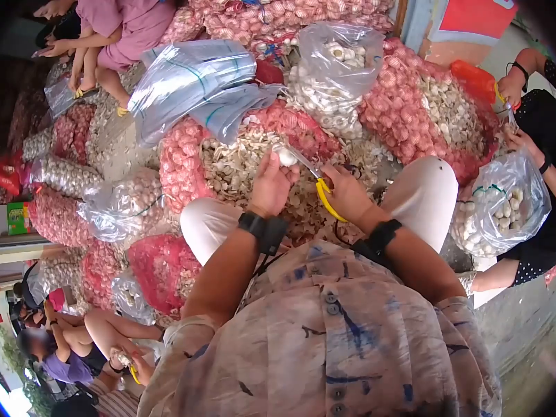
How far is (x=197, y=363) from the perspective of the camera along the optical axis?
163 millimetres

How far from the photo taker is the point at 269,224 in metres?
0.376

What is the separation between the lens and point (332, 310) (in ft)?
0.625

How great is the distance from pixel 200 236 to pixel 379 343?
0.424 metres

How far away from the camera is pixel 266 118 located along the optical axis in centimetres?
71.7

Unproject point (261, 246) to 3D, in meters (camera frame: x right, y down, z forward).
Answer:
(-0.030, 0.069, 0.386)

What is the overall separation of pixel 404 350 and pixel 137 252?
1.341m

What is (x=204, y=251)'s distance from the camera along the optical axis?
462 mm

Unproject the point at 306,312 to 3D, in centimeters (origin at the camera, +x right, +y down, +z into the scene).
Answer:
(2.8, 10.1, 19.1)

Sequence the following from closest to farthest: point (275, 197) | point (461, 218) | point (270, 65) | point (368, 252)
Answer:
point (368, 252)
point (275, 197)
point (461, 218)
point (270, 65)

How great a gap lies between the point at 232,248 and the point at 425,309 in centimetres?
31.6

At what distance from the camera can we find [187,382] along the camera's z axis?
0.140 meters

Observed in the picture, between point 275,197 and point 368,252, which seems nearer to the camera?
point 368,252

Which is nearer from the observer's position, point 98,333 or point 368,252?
point 368,252

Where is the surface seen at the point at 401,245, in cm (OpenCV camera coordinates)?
(21.1, 6.0, 31.9)

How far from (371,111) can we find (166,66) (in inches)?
32.75

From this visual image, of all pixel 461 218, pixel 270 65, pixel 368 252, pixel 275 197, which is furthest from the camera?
pixel 270 65

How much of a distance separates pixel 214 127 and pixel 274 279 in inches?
19.25

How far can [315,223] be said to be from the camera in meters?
0.768

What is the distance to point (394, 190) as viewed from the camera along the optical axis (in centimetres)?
42.8

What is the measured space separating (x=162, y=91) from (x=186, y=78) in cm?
14.3

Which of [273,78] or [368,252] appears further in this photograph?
[273,78]

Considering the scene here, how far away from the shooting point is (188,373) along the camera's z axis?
0.151 m
